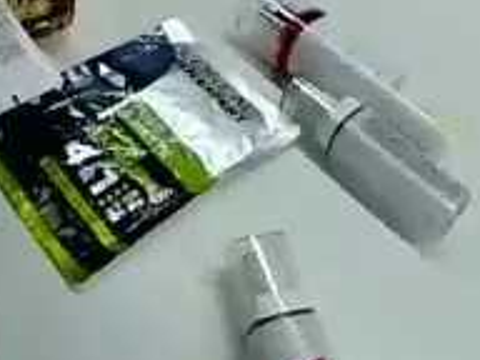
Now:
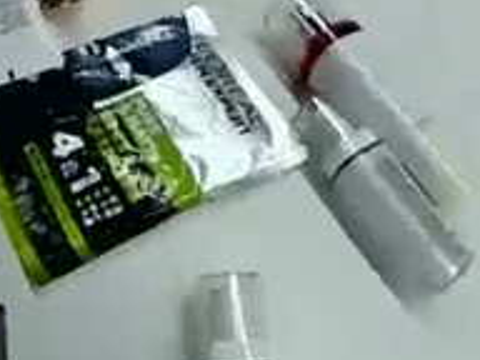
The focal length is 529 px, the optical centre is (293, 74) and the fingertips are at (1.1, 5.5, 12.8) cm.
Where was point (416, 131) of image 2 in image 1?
[393, 92]
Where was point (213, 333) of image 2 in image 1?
[253, 291]
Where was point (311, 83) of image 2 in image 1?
[289, 69]
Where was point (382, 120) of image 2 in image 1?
[361, 88]
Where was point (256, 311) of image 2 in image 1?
[286, 265]
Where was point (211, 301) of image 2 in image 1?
[243, 265]
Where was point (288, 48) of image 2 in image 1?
[263, 43]
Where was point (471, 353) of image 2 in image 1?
out of view
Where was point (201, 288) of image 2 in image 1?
[232, 256]
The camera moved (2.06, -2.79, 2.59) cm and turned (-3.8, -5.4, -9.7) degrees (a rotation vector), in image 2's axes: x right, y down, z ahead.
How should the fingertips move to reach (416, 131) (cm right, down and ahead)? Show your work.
Same point in image 1: (393, 92)
Lens distortion: small
Corrected for the turn = (393, 92) rotated by (3.8, 5.4, 9.7) degrees = (444, 78)
Disparity in y = 78 − 131 = -53 px
Pixels from centre = 78 − 74 = 4 px
Depth = (focal length × move down − pixels from centre × move ahead) ÷ disparity = (529 × (-2.79) − 4 × 2.59) ÷ (-53) = (-1475.91 − 10.36) ÷ (-53) = -1486.27 ÷ (-53) = 28.0 cm
Right of the camera ≈ 6.7 cm
Down from the camera ≈ 3.1 cm
Offset = (right, down, depth) − fingertips = (6.7, 3.1, 28.0) − (1.1, 5.5, 12.8) = (5.6, -2.4, 15.2) cm
Between the fingers? no
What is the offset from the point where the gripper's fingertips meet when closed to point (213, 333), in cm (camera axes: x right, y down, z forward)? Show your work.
Same point in image 1: (253, 291)
Lens distortion: too large to triangulate
Depth ≈ 18.9 cm
Right of the camera ≈ -3.2 cm
Down from the camera ≈ 10.2 cm
Offset = (right, down, depth) − fingertips = (-3.2, 10.2, 18.9) − (1.1, 5.5, 12.8) = (-4.3, 4.7, 6.1) cm
Between the fingers? no
